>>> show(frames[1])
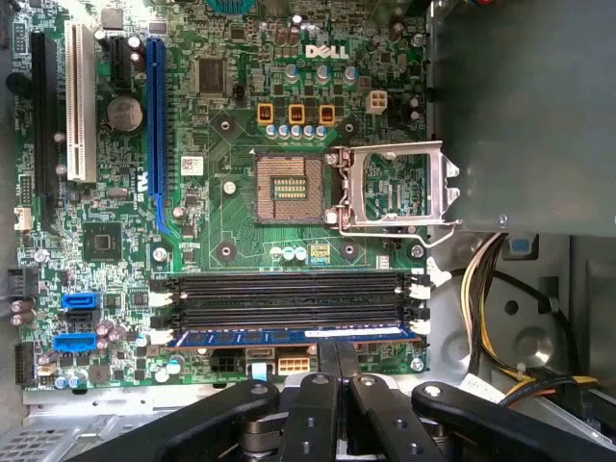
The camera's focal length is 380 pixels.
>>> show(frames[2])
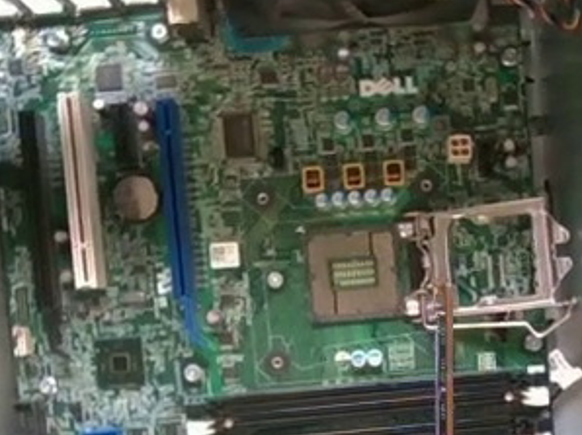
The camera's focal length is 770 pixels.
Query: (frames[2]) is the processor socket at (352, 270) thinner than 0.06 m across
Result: yes
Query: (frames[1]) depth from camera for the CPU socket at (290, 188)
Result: Approximately 0.229 m.
